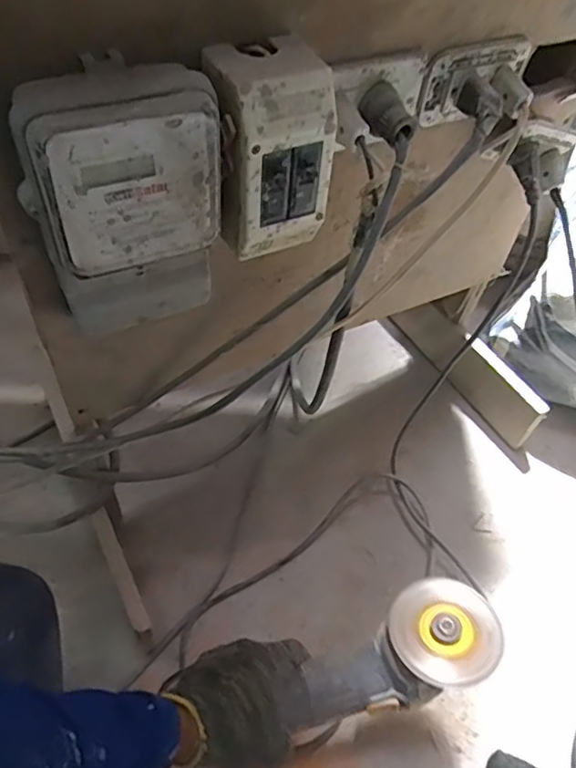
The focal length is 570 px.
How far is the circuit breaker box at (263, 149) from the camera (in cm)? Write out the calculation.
Endpoints: (270, 38), (296, 246)
Real size ≈ 15.1 cm
Size in the image = √((296 - 270)² + (246 - 38)²) = 210 px
Depth = focal length × real size / size in the image = 570 × 15.1 / 210 = 41.0 cm
